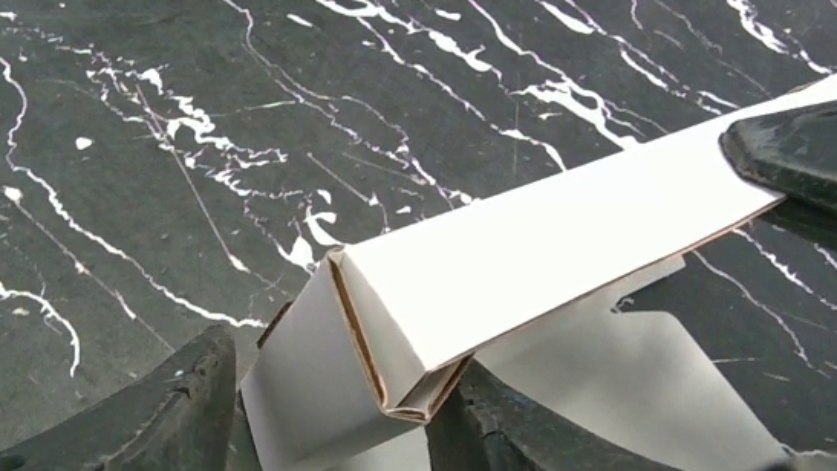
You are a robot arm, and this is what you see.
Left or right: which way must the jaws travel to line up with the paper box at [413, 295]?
Right.
